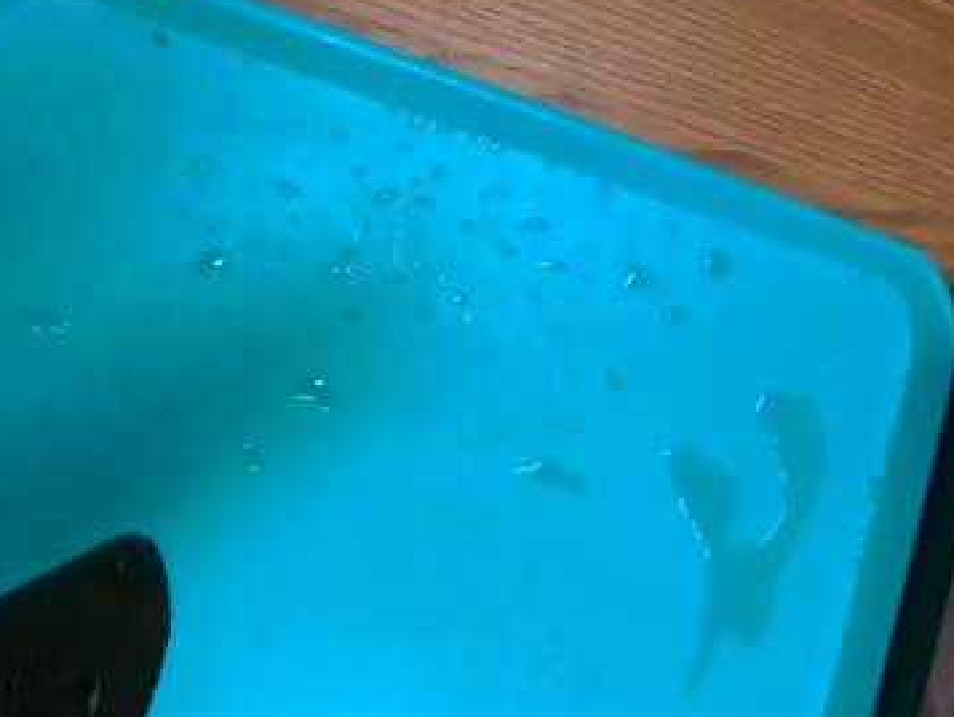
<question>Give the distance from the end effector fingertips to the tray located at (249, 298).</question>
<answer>218 millimeters</answer>
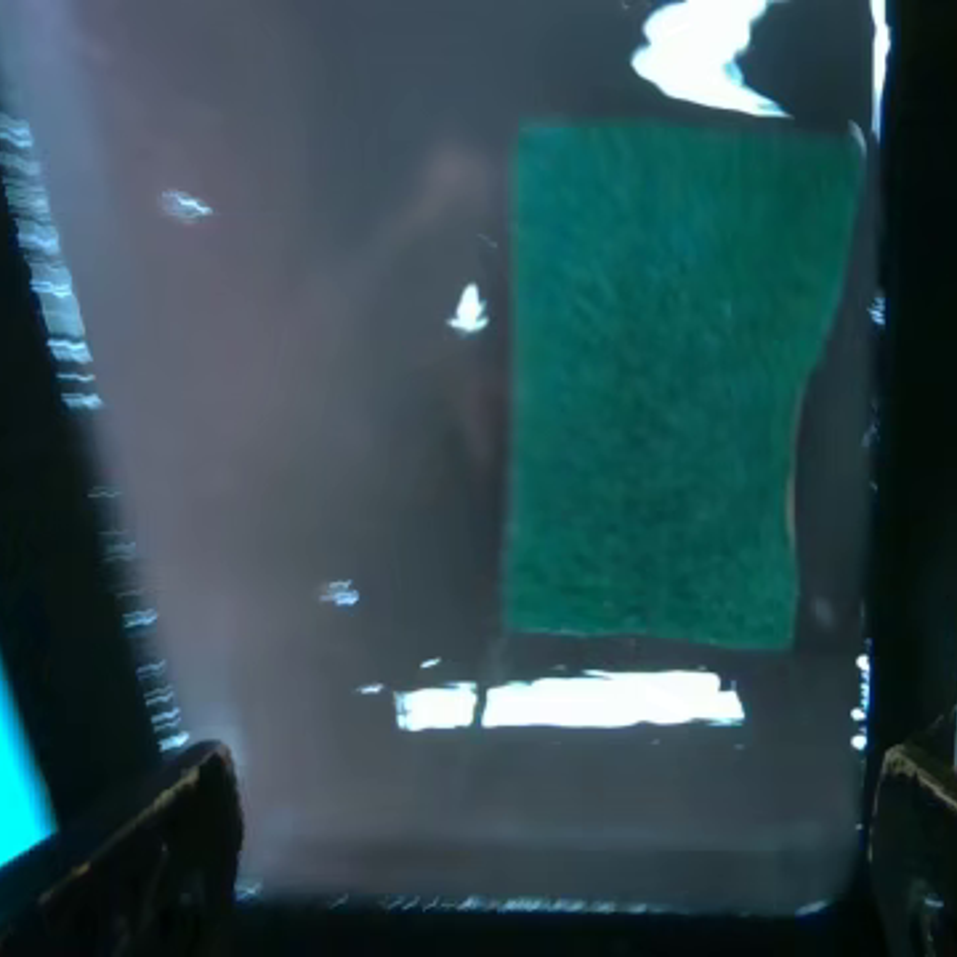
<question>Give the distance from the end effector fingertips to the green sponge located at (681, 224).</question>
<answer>111 millimeters</answer>
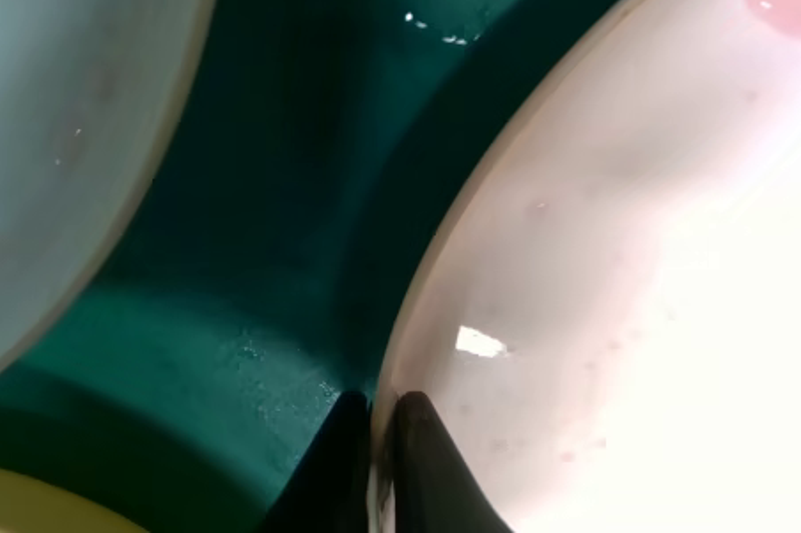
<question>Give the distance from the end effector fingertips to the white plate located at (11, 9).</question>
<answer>80 millimeters</answer>
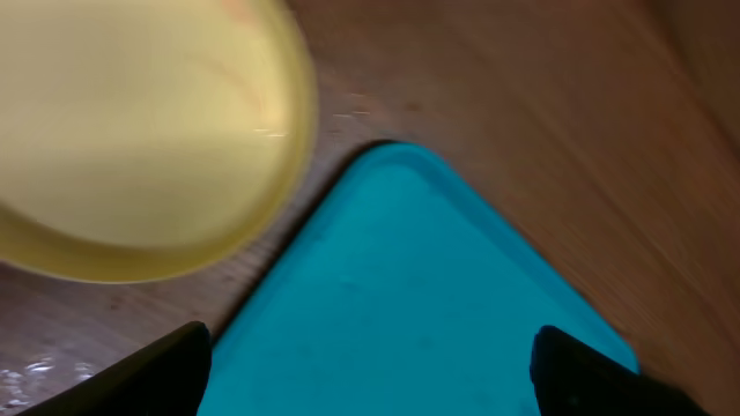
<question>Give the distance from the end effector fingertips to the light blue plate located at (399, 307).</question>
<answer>214 millimeters</answer>
